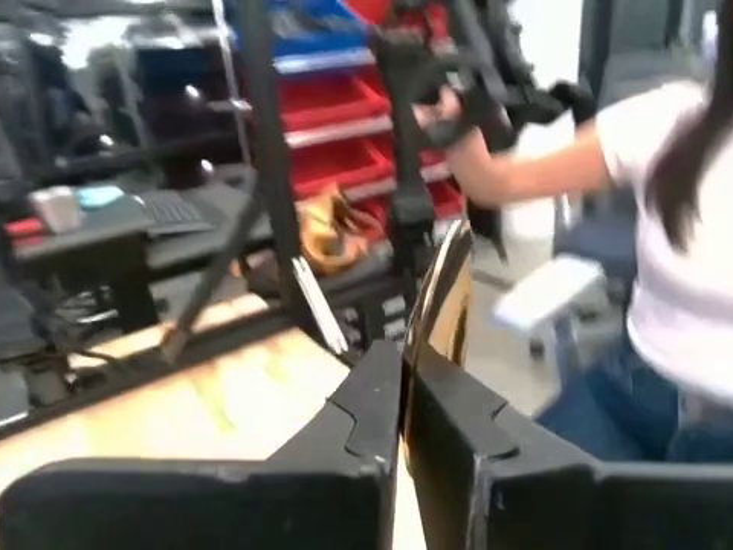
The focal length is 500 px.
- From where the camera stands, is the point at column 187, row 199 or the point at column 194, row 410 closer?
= point at column 194, row 410
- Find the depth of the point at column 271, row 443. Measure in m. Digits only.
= 0.55
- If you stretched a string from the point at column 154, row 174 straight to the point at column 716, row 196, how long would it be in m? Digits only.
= 3.32
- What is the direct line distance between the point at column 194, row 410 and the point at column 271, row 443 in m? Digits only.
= 0.13
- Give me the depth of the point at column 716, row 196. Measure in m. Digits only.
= 0.63
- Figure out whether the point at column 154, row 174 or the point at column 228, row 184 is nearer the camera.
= point at column 228, row 184
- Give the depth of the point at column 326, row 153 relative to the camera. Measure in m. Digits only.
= 2.53
